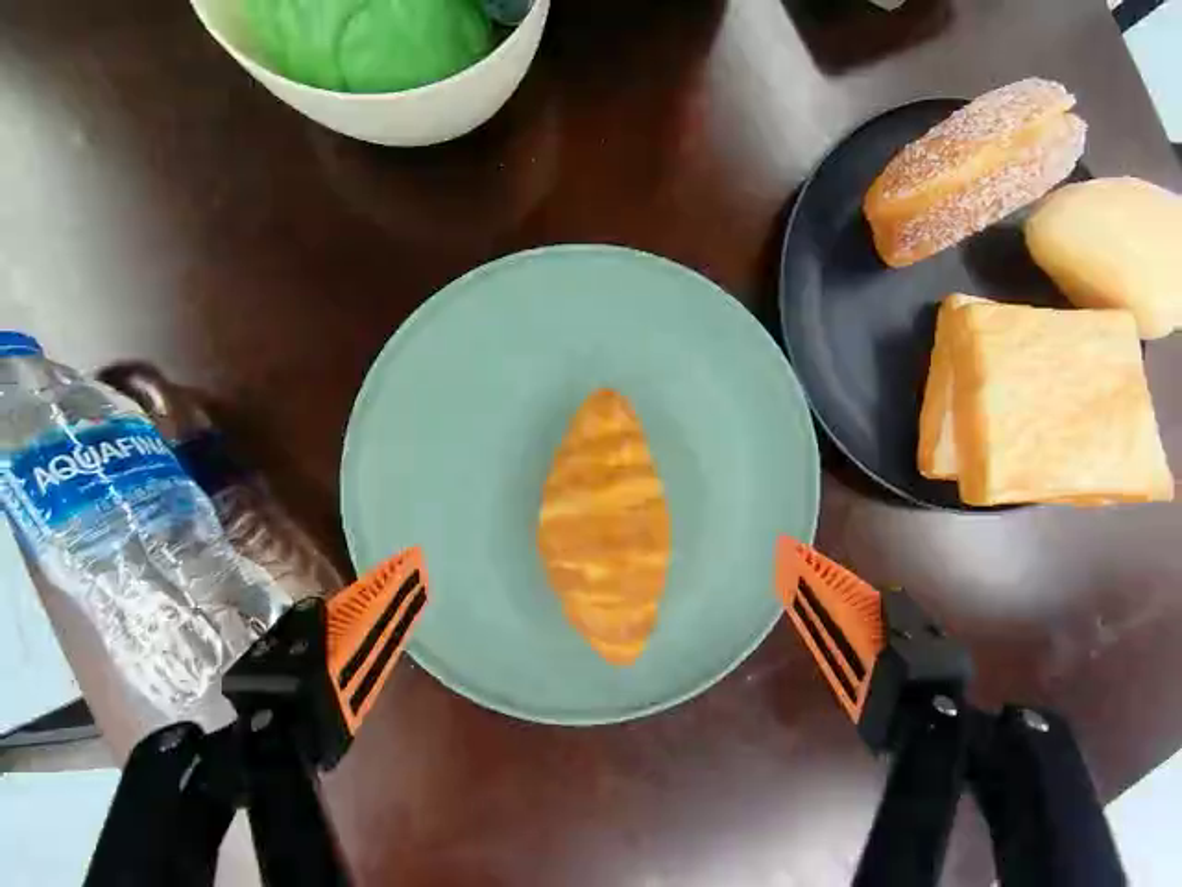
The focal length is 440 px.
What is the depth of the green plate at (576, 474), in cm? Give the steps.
Actual span ≈ 25.6 cm
Edge pixels: (454, 281), (710, 683)
Span in pixels = √((710 - 454)² + (683 - 281)²) = 477 px
Distance = focal length × actual span / span in pixels = 440 × 25.6 / 477 = 23.6 cm
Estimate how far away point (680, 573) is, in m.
0.252
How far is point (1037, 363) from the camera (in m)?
0.234
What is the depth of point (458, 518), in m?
0.240
